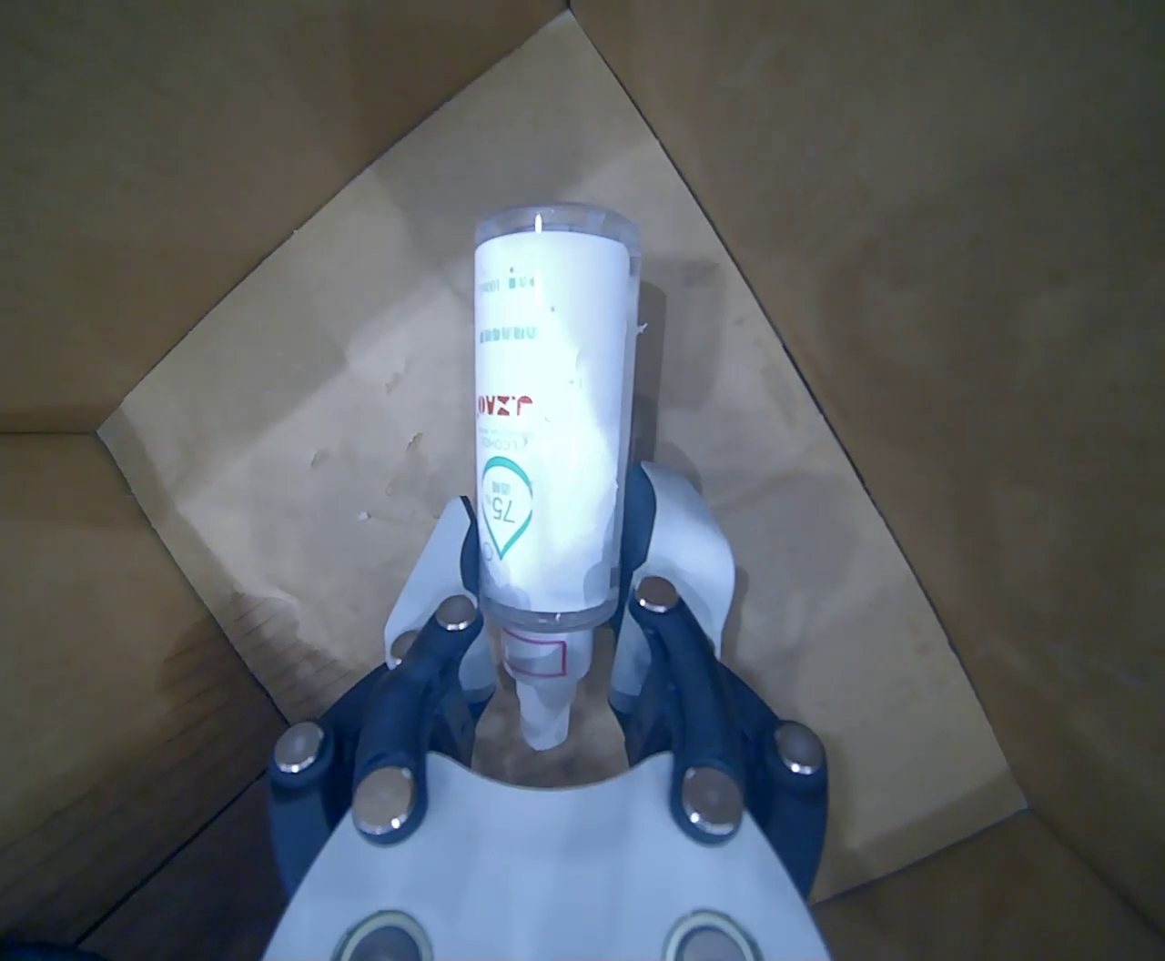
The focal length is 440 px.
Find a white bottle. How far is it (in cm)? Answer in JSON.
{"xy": [556, 271], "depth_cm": 8.7}
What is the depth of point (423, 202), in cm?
13.1
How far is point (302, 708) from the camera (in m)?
0.160
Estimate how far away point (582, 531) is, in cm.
10.2
